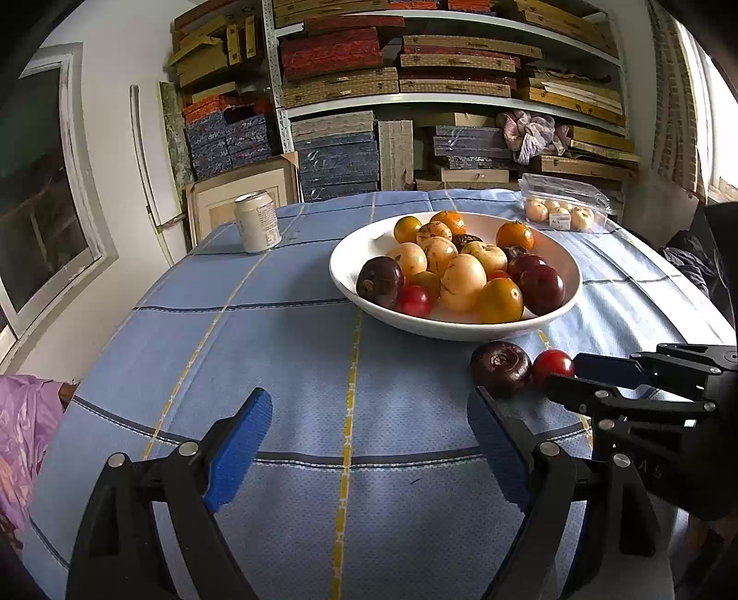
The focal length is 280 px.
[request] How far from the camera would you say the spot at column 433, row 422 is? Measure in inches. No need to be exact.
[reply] 6 in
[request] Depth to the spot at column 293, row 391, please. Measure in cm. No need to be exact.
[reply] 20 cm
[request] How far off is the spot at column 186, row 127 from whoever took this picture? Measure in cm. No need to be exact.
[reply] 108 cm
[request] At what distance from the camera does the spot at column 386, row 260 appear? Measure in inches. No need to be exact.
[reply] 8 in
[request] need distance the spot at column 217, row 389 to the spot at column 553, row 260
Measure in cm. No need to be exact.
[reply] 35 cm
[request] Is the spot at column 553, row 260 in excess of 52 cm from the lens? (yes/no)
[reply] No
